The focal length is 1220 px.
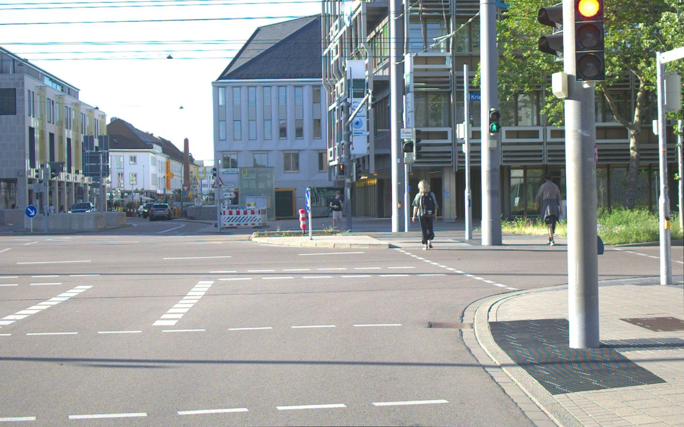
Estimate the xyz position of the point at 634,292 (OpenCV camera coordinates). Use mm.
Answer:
(4221, 1185, 17482)

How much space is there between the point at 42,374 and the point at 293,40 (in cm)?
2510

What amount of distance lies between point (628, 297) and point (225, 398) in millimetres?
9112

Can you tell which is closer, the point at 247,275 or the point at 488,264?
the point at 247,275

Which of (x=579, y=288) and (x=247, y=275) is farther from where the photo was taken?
(x=247, y=275)

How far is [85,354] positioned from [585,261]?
15191 millimetres

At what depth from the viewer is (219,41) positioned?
34185mm

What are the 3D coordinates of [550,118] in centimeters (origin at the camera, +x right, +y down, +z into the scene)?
(1163, -497, 6748)

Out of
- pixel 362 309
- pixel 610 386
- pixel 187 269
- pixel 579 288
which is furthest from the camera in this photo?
pixel 187 269

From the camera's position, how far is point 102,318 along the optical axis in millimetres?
14511

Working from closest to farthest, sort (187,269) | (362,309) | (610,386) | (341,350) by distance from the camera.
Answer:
(610,386) < (341,350) < (362,309) < (187,269)

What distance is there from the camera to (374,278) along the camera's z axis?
20834 mm

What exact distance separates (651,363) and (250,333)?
14.3 ft

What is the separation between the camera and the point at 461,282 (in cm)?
1966

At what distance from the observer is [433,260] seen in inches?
977

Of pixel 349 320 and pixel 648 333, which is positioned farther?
pixel 349 320

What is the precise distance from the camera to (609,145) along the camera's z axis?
66563mm

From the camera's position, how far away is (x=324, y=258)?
84.1 ft

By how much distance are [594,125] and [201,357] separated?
57607 mm

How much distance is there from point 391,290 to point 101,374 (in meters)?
8.82

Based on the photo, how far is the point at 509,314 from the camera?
14.8m

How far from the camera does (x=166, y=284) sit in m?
19.9

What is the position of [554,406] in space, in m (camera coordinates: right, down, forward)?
(1.53, 1.40, 8.67)
